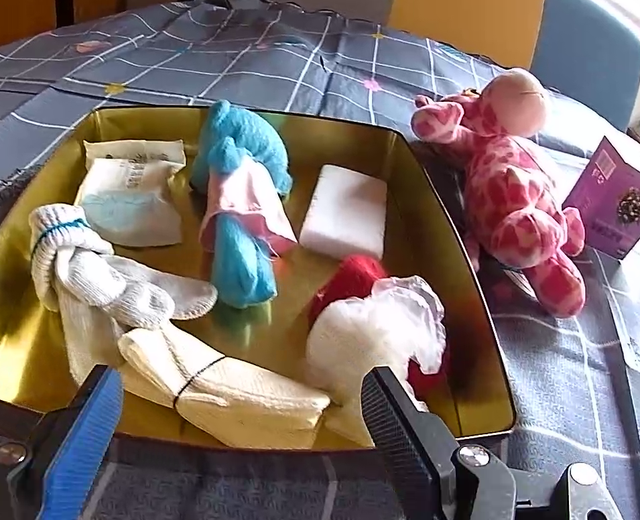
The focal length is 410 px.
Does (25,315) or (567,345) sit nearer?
(25,315)

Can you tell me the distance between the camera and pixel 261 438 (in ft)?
0.55

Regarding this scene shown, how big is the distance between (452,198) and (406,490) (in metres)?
0.36

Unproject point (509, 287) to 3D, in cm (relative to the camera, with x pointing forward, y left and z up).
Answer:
(31.8, -16.0, -2.2)

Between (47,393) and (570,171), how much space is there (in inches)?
28.78

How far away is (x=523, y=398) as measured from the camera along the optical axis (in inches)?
9.13

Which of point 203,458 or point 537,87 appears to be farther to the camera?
point 537,87

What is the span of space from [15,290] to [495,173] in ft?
1.15

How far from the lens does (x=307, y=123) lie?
13.43 inches

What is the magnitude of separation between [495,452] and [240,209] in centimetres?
21.0

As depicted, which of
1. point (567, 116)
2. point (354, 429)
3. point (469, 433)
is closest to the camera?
point (354, 429)

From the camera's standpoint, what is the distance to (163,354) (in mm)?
180

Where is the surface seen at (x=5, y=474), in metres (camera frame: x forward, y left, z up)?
(0.053, 0.058, -0.042)

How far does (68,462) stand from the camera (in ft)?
0.21

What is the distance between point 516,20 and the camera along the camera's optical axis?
80.7cm

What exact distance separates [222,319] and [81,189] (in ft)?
0.45

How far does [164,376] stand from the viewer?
17.3cm

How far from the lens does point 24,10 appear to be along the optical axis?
67.3 centimetres

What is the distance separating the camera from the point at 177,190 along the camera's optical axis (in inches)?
11.61

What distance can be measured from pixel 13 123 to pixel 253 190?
31.9 cm

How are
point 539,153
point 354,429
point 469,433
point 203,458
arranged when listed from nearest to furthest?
1. point 203,458
2. point 354,429
3. point 469,433
4. point 539,153

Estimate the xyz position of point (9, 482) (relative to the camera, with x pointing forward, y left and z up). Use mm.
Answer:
(52, 55, -43)
